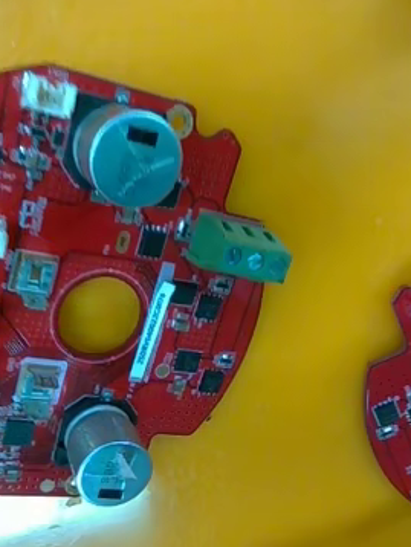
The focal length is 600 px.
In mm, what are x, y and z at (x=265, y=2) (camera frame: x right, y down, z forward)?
(11, -53, 120)

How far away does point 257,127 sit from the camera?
12.7cm

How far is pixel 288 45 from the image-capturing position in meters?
0.12

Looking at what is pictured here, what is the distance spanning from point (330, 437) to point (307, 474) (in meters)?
0.01

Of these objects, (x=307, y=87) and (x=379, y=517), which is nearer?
(x=307, y=87)

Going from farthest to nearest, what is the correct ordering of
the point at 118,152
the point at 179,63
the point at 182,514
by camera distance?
the point at 182,514 > the point at 179,63 > the point at 118,152

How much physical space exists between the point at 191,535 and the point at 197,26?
0.12 m

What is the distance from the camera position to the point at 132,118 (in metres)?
0.10

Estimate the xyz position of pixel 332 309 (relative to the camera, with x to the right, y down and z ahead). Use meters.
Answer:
(0.029, 0.009, 0.145)

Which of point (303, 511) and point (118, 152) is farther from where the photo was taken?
point (303, 511)

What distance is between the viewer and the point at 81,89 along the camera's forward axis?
106 millimetres

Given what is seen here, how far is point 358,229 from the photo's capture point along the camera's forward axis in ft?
0.46

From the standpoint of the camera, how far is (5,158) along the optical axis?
0.346ft

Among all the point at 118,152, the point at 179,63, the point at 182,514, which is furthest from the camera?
the point at 182,514

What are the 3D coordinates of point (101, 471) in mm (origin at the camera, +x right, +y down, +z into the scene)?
(-21, 39, 117)

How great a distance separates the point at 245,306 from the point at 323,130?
4.1 centimetres

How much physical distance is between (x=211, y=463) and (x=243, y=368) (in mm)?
27

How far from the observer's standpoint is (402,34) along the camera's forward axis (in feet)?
0.42

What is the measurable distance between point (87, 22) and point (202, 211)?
0.04 meters

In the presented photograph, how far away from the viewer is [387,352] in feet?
0.50

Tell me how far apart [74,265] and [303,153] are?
5.4cm

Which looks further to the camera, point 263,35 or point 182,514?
point 182,514

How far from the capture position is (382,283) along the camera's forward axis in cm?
14.7
